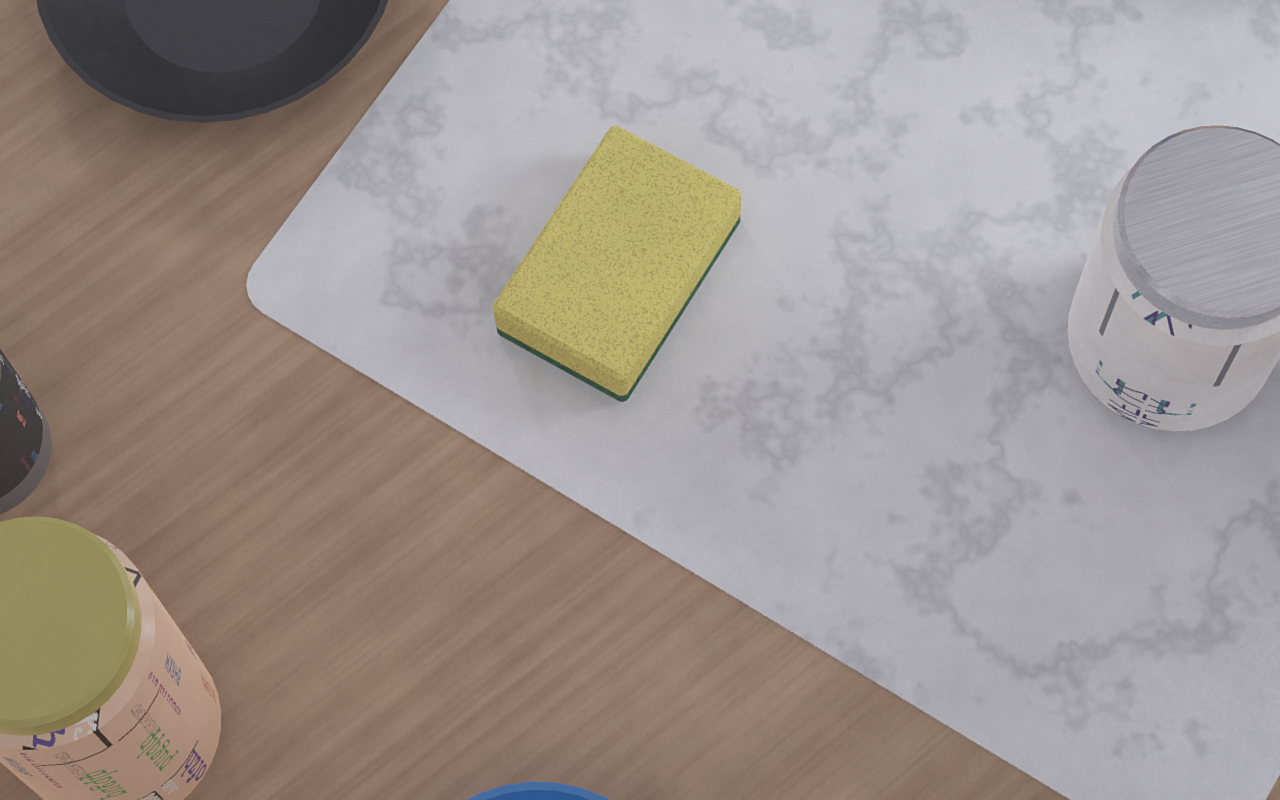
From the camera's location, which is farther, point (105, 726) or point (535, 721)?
point (535, 721)

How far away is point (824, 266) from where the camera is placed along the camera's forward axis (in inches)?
40.57

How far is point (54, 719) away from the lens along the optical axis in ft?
2.69

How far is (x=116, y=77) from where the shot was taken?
104.7cm

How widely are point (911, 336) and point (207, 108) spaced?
295 millimetres

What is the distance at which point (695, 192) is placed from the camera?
1.01 metres

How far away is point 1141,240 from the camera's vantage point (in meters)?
0.91

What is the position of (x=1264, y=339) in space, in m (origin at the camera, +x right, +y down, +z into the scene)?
(0.220, -0.021, 0.917)

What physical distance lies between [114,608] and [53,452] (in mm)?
196

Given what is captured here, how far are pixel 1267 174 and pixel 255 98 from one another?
1.307ft

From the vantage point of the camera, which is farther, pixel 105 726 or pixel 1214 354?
pixel 1214 354

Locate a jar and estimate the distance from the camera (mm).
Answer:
(1184, 282), 901 mm

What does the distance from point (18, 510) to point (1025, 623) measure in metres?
0.39

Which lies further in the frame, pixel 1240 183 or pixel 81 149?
pixel 81 149

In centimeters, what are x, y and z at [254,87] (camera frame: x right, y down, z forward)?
(-15.6, -12.6, 105.1)

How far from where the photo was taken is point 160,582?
99.1cm

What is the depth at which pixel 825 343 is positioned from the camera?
1.02 metres

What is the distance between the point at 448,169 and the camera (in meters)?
1.05
